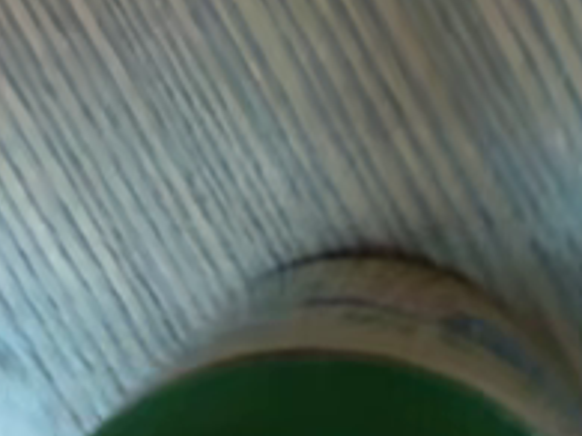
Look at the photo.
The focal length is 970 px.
the depth at the surface at <105, 225> (millimeters)? Digits only.
159
Depth-wise, which is further back, the surface at <329, 318> or the surface at <4, 186>?
surface at <4, 186>
What's the z-distance of the surface at <210, 147> from the camera (millimeters)? Digits only.
155
Camera distance of the surface at <377, 177> (millimeters)? Digits only.
151
Checking: how far is the surface at <356, 16> from my camera right now (millimeters)? Digits only.
149
